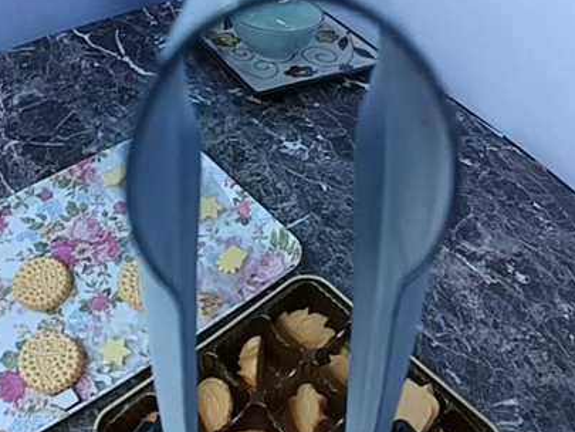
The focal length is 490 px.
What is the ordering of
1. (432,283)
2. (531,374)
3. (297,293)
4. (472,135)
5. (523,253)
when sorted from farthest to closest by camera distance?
1. (472,135)
2. (523,253)
3. (432,283)
4. (531,374)
5. (297,293)

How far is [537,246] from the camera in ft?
1.46

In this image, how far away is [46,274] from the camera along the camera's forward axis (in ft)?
1.14

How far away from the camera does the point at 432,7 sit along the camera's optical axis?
0.60m

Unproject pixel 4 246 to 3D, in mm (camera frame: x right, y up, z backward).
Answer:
(-244, -28, -372)

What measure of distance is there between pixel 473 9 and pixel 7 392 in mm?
639

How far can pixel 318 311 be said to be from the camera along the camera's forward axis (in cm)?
33.0

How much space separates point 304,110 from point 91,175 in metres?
0.25

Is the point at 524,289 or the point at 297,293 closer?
the point at 297,293

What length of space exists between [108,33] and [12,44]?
166 millimetres

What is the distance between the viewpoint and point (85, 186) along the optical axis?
428 mm

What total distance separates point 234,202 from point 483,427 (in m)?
0.28

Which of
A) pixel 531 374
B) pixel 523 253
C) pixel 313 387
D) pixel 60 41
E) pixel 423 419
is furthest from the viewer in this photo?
pixel 60 41

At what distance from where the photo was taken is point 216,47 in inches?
23.44

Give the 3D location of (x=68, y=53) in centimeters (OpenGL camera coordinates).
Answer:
(-29.9, 22.1, -59.3)

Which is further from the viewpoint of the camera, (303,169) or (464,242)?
(303,169)

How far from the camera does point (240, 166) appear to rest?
47.3cm

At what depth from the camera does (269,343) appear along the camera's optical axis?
1.018 feet

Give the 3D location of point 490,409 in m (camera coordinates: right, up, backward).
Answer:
(0.154, -0.147, -0.328)

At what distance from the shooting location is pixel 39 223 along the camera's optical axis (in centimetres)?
39.4

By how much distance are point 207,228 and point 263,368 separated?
0.476ft

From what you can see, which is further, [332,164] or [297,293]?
[332,164]

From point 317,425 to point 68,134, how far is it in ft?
1.28
